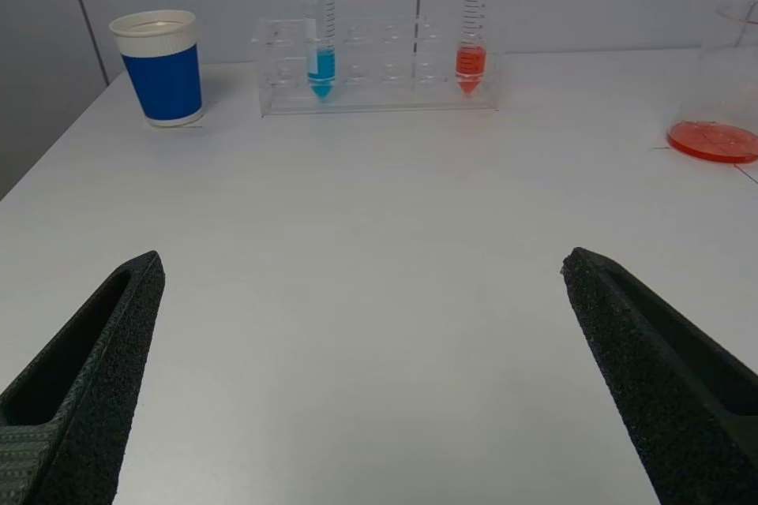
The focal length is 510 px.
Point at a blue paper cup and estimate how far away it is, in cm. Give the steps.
Pixel: (157, 36)
Edge pixels: (128, 71), (198, 65)
Size in the image = √((198 − 128)² + (71 − 65)²) = 70 px
Actual size ≈ 6.6 cm
Distance from the camera = focal length × actual size ÷ size in the image = 510 × 6.6 ÷ 70 = 48.1 cm
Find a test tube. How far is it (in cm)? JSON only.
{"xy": [477, 48], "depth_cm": 49.4}
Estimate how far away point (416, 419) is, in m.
0.253
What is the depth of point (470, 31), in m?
0.610
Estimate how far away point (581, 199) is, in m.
0.393
